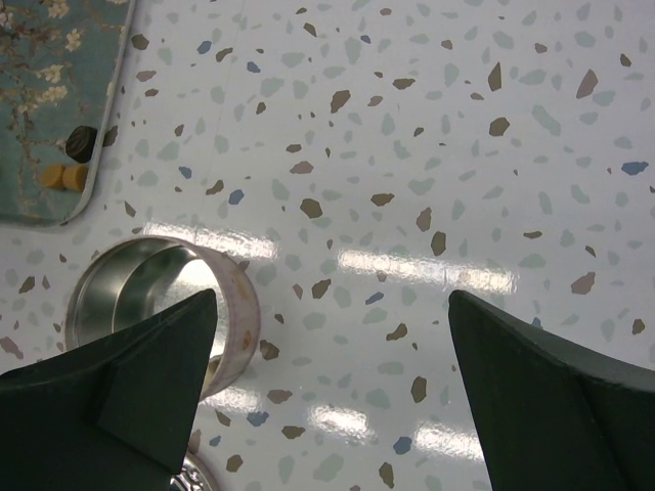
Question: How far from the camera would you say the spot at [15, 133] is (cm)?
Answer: 40.0

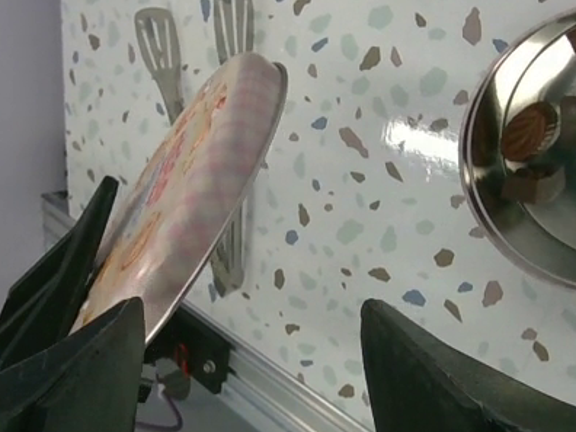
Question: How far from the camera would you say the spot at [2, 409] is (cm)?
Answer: 7.2

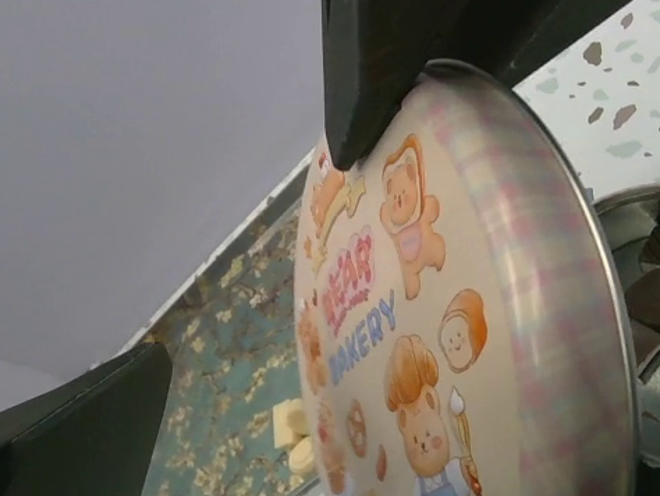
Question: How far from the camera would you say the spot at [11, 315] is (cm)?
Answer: 71.5

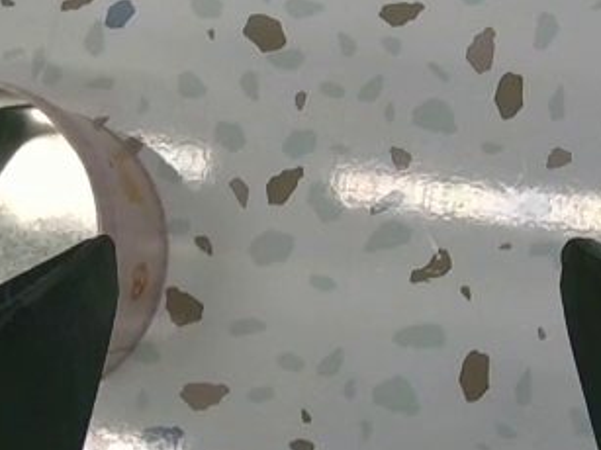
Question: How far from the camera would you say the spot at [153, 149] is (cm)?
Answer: 35.1

